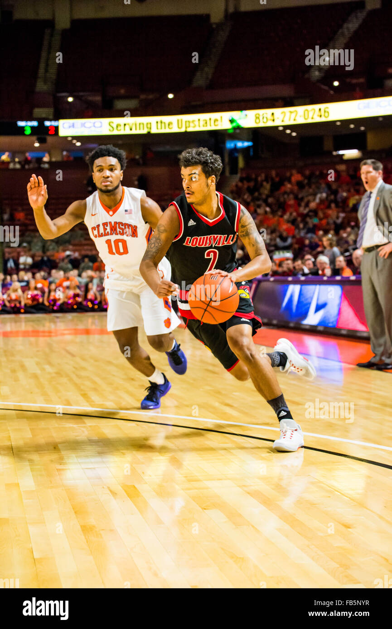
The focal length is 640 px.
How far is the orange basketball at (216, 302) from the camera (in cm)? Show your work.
Opposite edges: (187, 298), (239, 298)
True size ≈ 30.5 cm
Size in the image = 239 − 187 = 52 px
Depth = focal length × true size / size in the image = 640 × 30.5 / 52 = 375.4 cm
